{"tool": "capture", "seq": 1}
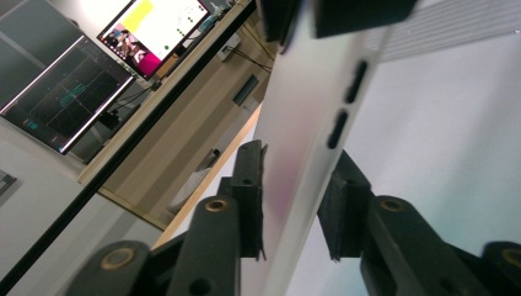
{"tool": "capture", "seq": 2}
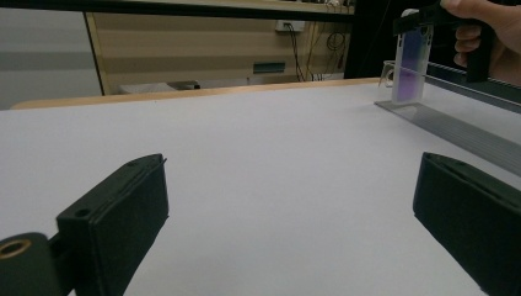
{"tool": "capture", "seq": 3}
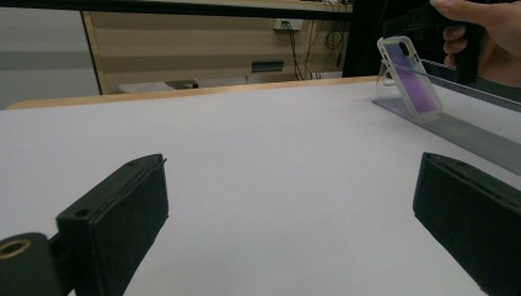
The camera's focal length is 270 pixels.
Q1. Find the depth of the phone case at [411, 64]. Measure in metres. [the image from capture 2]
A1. It's 0.43 m away.

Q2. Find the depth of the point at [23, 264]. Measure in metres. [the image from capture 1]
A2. Its depth is about 0.90 m.

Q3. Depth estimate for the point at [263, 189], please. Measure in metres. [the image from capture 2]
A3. The point at [263, 189] sits about 0.25 m away.

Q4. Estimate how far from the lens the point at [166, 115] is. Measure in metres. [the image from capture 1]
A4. That's 1.40 m.

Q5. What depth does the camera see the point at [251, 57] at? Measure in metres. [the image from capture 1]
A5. Depth: 1.61 m.

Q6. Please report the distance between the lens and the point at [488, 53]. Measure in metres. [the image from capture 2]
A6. Around 0.34 m.

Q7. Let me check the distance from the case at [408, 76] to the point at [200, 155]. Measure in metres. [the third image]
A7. Roughly 0.36 m in a straight line.

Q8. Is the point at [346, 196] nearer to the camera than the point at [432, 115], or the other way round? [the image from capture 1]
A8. The point at [346, 196] is nearer.

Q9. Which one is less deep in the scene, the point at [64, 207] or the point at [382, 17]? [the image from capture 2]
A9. The point at [64, 207] is closer to the camera.

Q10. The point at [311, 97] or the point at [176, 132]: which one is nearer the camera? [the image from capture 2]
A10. The closer one is the point at [176, 132].

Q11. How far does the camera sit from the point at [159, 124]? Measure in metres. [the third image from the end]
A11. Estimated at 1.38 m.

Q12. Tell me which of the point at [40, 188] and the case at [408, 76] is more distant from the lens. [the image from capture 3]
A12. the case at [408, 76]

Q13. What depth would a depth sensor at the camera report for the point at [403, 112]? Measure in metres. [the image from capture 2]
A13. Roughly 0.44 m from the viewpoint.

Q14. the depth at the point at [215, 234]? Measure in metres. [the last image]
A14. Estimated at 0.20 m.

